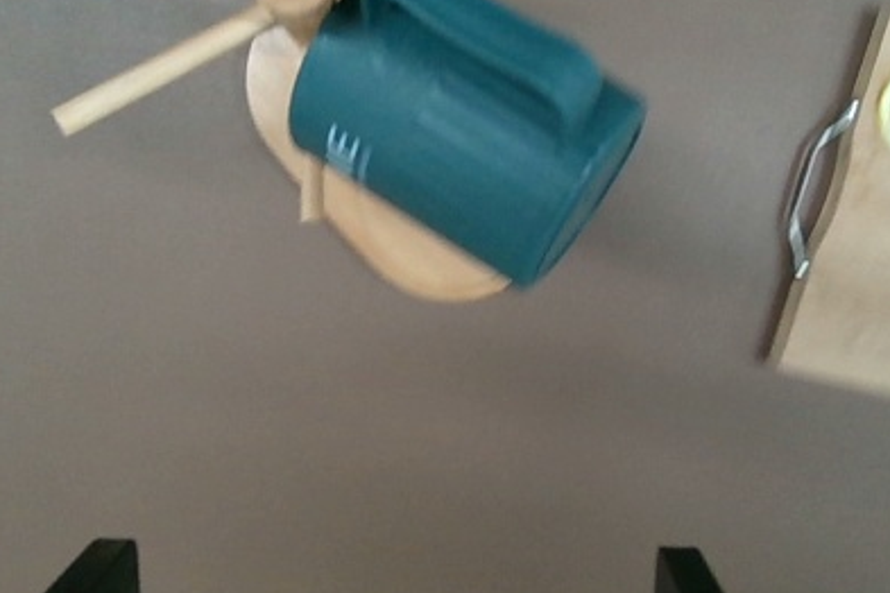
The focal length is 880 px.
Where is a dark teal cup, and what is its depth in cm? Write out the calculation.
Position in the image: (449, 102)
Endpoints: (401, 208), (521, 17)
Size in pixels = √((521 - 401)² + (208 - 17)²) = 226 px
True size ≈ 7.4 cm
Distance = focal length × true size / size in pixels = 880 × 7.4 / 226 = 28.8 cm
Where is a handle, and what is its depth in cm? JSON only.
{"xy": [463, 16], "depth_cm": 25.4}
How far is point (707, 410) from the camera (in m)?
0.592
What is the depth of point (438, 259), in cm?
54.0
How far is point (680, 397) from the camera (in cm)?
58.8
